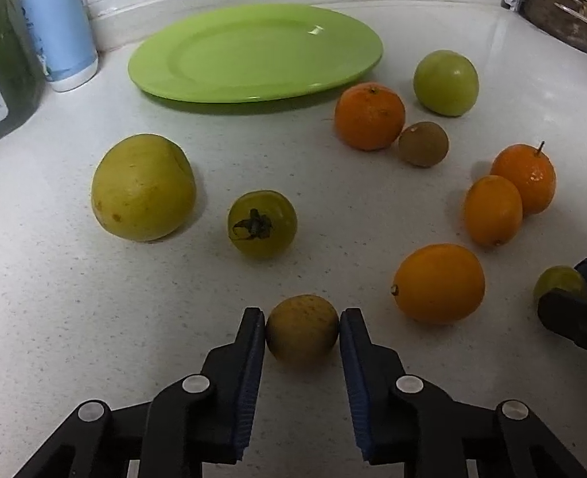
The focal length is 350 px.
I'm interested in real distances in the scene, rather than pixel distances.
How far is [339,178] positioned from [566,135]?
222mm

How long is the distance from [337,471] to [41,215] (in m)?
0.21

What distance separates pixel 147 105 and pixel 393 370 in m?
0.25

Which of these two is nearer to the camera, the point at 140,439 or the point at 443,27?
the point at 140,439

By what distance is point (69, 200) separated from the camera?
0.18 m

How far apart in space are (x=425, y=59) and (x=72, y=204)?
25.2cm

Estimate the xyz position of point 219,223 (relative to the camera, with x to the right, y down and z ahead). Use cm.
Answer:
(-3.6, -0.7, 17.1)

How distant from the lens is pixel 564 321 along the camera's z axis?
4.26 inches

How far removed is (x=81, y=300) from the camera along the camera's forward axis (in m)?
0.14

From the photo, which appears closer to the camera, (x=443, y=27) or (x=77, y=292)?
(x=77, y=292)

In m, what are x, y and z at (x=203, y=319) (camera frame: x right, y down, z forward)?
(-0.037, 0.034, 0.141)

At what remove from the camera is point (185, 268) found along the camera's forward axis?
155 millimetres

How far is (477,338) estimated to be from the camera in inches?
5.21

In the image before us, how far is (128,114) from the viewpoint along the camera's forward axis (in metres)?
0.23

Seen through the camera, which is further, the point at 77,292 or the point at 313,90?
the point at 313,90

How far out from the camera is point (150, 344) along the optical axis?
5.22 inches

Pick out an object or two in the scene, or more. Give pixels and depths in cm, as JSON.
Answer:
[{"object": "empty green plate", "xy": [214, 83], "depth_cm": 24.4}, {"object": "yellow-brown fruit", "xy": [302, 337], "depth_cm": 11.3}]

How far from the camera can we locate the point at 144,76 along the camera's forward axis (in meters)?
0.23
